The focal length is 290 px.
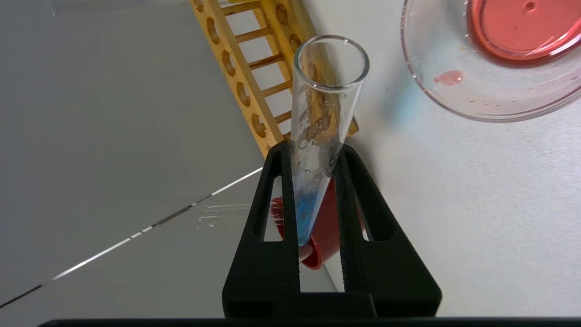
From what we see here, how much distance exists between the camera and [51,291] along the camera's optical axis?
1.161 feet

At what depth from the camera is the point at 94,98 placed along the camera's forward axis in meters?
0.386

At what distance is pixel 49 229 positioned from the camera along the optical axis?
14.08 inches

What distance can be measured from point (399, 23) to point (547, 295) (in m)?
0.216

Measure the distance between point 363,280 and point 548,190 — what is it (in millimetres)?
170

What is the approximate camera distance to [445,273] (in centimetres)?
27.4

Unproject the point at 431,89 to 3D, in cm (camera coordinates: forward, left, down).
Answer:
(16.4, -8.1, -4.0)

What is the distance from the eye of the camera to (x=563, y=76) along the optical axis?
0.458 ft

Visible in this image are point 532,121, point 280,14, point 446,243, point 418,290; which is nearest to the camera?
point 418,290

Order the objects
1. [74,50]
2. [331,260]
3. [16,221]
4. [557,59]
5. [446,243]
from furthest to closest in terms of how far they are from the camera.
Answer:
1. [331,260]
2. [74,50]
3. [16,221]
4. [446,243]
5. [557,59]

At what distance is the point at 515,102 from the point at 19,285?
506 mm

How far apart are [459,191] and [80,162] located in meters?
0.428

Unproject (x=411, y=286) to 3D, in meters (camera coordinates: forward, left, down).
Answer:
(0.068, -0.029, 0.029)

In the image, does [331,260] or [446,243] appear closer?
[446,243]

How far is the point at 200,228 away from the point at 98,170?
6.13 inches

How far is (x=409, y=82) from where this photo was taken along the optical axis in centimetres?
21.7

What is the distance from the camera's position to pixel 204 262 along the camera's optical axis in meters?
0.430

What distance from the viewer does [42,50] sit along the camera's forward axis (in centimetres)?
36.5

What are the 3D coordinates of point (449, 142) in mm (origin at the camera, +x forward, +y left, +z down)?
(211, -117, -14)

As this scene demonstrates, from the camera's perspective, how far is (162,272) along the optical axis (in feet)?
1.332

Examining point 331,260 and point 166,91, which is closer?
point 166,91

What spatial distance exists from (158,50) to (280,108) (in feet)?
0.663
